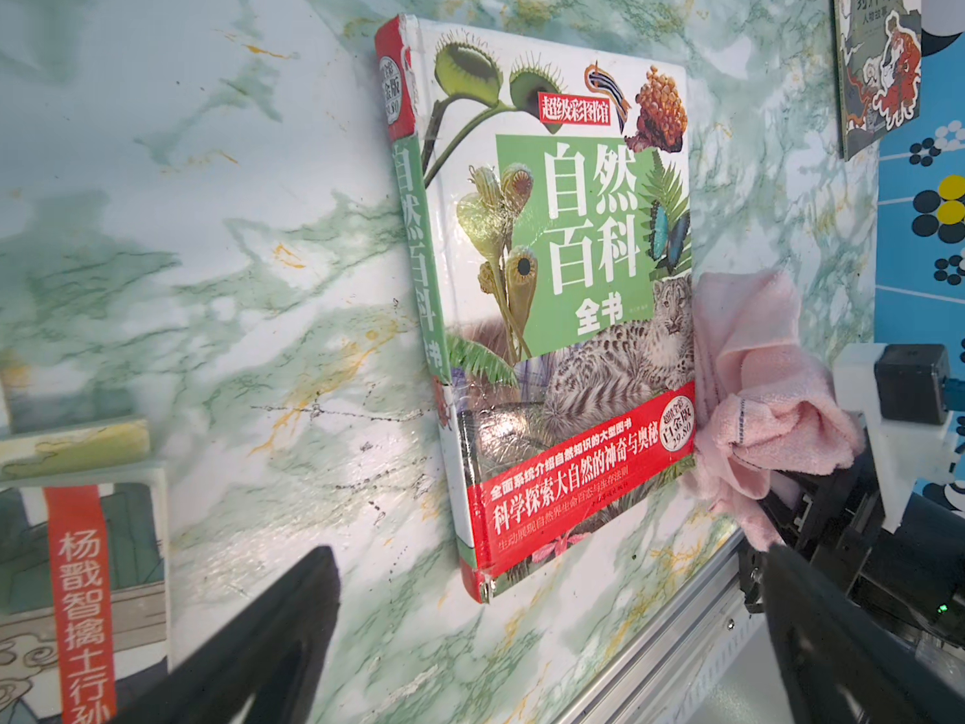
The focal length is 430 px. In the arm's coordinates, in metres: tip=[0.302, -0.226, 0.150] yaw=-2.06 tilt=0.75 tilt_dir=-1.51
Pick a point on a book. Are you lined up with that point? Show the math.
Book: pixel (559, 293)
Going straight down, the gripper lands at: (362, 417)
Error right in the image ≈ 0.095 m
Error up in the image ≈ 0.051 m
Image right, in the arm's axes = (cos(yaw), sin(yaw)) = (cos(-2.06), sin(-2.06)) = (-0.470, -0.883)
Image up, in the arm's axes = (-sin(yaw), cos(yaw)) = (0.883, -0.470)
Move = error right · image right + error up · image up = 0.095 · (-0.470, -0.883) + 0.051 · (0.883, -0.470) = (0.000, -0.108) m
Target = tip + move = (0.302, -0.226) + (0.000, -0.108) = (0.302, -0.334) m
Length of the move = √(0.000² + (-0.108)²) = 0.108 m
Lined up (within 0.02 m)? 0.108 ≥ 0.02, so no
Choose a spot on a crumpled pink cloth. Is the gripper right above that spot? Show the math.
Crumpled pink cloth: pixel (766, 396)
Going straight down, the gripper lands at: (362, 417)
Error right in the image ≈ 0.211 m
Error up in the image ≈ -0.010 m (measured parallel to the ground, though from here the point appears above the landing spot)
Image right, in the arm's axes = (cos(yaw), sin(yaw)) = (cos(-2.06), sin(-2.06)) = (-0.470, -0.883)
Image up, in the arm's axes = (-sin(yaw), cos(yaw)) = (0.883, -0.470)
Move = error right · image right + error up · image up = 0.211 · (-0.470, -0.883) + (-0.010) · (0.883, -0.470) = (-0.108, -0.182) m
Target = tip + move = (0.302, -0.226) + (-0.108, -0.182) = (0.194, -0.408) m
Length of the move = √((-0.108)² + (-0.182)²) = 0.212 m
Lined up (within 0.02 m)? 0.212 ≥ 0.02, so no
